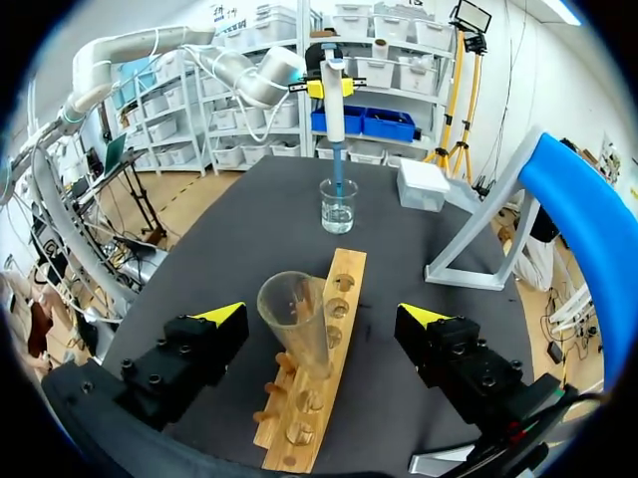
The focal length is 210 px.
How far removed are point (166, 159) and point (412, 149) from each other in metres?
3.22

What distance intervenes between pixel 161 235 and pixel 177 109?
1496 millimetres

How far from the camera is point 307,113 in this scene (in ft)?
5.13

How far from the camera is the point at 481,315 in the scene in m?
0.24

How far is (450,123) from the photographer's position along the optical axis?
121.7 centimetres

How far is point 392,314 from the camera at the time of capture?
0.26m

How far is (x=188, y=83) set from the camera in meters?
1.64

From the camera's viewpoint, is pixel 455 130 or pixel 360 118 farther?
pixel 455 130

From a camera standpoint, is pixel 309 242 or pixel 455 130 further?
pixel 455 130

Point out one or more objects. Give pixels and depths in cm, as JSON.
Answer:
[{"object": "test tube", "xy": [297, 334], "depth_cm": 6.2}]

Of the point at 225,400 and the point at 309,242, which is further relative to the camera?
the point at 309,242

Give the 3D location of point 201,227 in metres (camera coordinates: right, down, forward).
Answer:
(-0.261, -0.011, 0.400)

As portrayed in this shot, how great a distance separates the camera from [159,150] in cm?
232.1

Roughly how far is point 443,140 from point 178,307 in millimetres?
1801

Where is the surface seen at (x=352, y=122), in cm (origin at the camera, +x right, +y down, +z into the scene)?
(23.3, -87.6, 151.1)

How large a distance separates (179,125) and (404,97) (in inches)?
121.87

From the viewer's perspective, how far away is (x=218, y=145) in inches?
86.76

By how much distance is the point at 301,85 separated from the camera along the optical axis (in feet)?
0.97
